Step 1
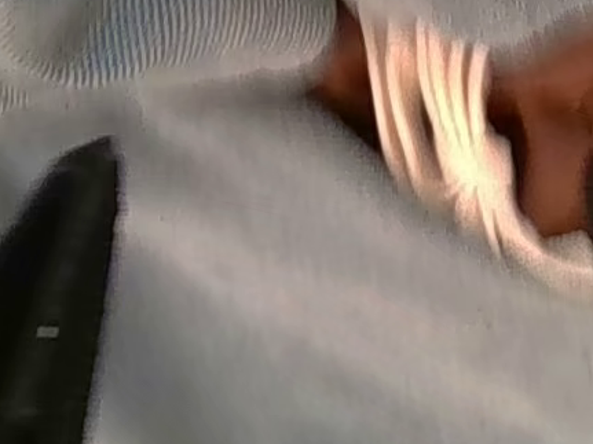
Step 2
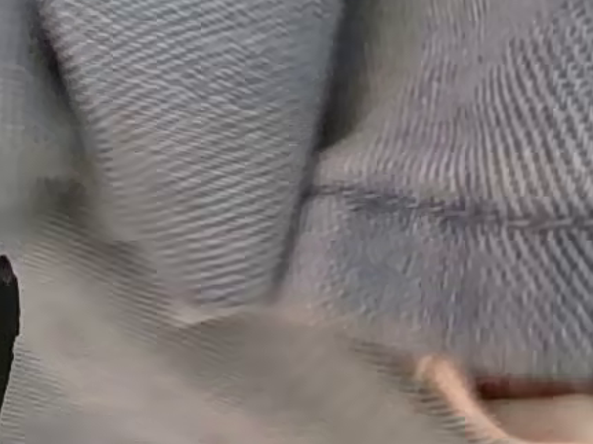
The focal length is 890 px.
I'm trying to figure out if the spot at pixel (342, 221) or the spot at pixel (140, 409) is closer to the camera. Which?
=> the spot at pixel (342, 221)
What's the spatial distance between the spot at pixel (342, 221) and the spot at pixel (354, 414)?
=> 6.5cm
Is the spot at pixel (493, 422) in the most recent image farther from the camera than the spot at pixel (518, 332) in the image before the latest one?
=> no
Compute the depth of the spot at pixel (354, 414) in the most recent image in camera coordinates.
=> 16.0cm
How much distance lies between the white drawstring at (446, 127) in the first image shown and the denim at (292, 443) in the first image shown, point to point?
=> 10.9cm
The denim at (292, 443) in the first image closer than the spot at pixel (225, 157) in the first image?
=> no
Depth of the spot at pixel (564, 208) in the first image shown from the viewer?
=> 17.1cm
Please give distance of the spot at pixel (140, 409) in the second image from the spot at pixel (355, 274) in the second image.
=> 8.7cm
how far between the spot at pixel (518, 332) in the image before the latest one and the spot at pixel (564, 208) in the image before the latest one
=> 3.5cm
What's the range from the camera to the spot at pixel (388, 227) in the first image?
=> 18.9cm
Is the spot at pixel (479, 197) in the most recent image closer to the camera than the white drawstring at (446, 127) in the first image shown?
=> yes
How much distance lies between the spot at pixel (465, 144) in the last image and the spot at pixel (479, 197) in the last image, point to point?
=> 0.6cm
